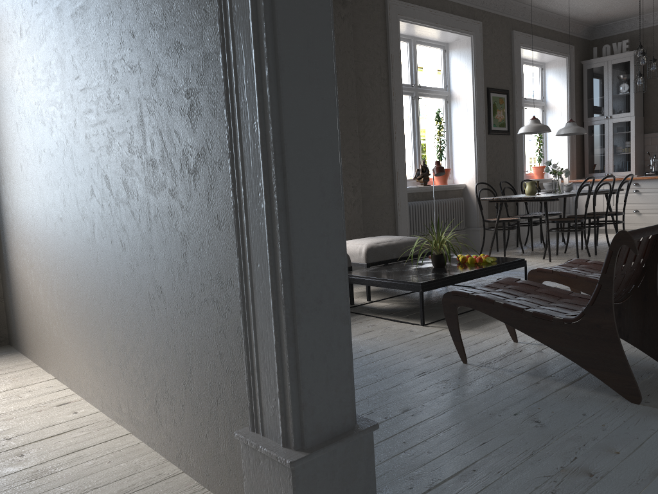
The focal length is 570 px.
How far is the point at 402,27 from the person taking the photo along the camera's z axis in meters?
6.65

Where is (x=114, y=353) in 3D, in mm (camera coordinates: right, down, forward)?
(-991, 441, 2361)

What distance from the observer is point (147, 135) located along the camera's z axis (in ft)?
6.18

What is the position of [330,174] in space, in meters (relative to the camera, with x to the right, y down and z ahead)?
(-0.06, -0.18, 1.43)

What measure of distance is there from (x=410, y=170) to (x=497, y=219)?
582 centimetres

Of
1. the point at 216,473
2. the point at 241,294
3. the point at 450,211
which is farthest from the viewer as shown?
the point at 450,211

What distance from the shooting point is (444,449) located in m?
2.04

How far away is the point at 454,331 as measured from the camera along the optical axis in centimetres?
300

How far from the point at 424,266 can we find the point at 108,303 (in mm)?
2661

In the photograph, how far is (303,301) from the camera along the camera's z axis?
1.39 metres

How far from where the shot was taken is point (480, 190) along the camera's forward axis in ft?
23.7

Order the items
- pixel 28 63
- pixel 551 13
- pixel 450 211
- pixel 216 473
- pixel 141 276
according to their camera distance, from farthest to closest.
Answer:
pixel 551 13, pixel 450 211, pixel 28 63, pixel 141 276, pixel 216 473

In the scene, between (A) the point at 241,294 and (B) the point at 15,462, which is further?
(B) the point at 15,462

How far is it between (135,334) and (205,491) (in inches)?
26.1

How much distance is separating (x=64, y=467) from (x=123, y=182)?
105 centimetres

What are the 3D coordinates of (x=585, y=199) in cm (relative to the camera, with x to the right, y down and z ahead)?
(366, -76, 899)

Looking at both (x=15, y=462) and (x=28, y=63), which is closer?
(x=15, y=462)

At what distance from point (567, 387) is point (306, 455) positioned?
1.61m

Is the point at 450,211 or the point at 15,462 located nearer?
the point at 15,462

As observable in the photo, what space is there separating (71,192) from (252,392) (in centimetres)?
157

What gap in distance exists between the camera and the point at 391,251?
192 inches

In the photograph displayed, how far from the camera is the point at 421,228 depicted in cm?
697

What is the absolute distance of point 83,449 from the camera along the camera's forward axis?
7.23 feet
